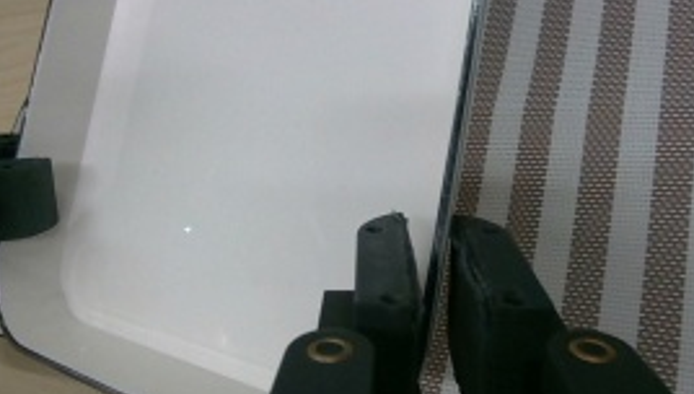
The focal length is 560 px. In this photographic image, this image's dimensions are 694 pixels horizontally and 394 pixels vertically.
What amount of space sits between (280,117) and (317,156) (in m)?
0.020

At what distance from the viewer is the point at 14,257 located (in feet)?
0.603

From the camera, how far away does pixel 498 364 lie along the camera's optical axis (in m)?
0.071

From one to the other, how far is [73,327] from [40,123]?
66 mm

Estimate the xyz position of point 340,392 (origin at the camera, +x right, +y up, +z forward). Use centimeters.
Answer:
(-0.1, -2.1, 6.1)

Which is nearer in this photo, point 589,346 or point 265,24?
point 589,346

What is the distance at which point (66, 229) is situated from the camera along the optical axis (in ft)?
0.625

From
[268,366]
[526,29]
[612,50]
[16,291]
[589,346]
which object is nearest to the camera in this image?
[589,346]

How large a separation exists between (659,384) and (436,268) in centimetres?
4.1

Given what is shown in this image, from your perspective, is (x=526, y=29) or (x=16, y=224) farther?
(x=526, y=29)

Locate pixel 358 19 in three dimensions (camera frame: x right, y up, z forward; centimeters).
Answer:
(0.3, 4.4, 14.1)

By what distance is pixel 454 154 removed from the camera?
9.6 centimetres

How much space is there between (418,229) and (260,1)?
0.095m

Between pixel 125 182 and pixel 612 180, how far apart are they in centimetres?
15.8

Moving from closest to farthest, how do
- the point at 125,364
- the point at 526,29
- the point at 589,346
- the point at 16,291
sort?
the point at 589,346 → the point at 125,364 → the point at 16,291 → the point at 526,29

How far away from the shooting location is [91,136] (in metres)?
0.192

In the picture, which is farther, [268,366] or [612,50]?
[612,50]

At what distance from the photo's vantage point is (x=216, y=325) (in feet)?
0.492

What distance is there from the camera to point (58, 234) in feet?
0.623

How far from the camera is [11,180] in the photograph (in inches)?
6.63

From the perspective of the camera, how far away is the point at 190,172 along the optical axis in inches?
6.66

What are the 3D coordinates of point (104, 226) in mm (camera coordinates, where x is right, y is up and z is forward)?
(-76, -10, 182)

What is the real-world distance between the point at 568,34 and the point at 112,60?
165 mm
